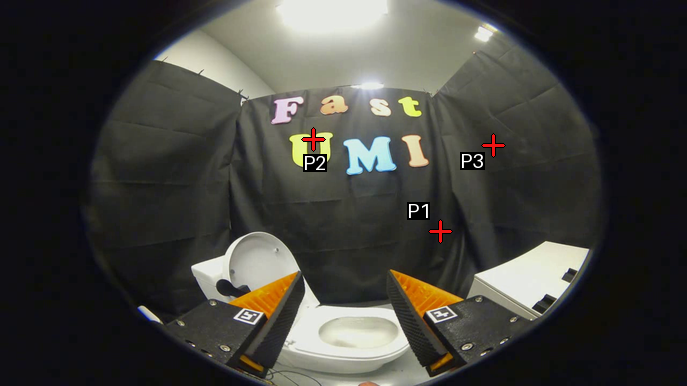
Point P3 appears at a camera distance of 0.74 m.
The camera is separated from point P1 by 1.21 m.
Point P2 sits 1.31 m from the camera.
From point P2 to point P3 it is 1.30 m.
